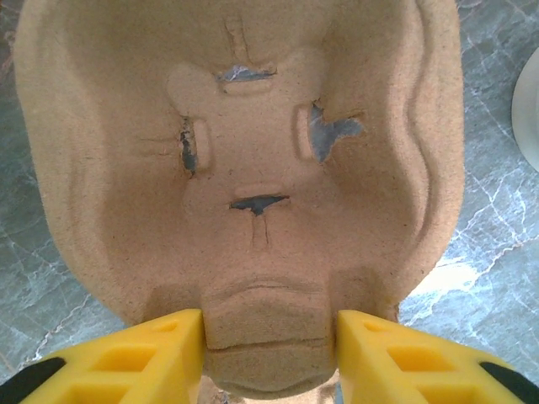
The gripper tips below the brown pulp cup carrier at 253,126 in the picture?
yes
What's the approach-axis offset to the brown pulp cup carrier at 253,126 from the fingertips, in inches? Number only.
1.9
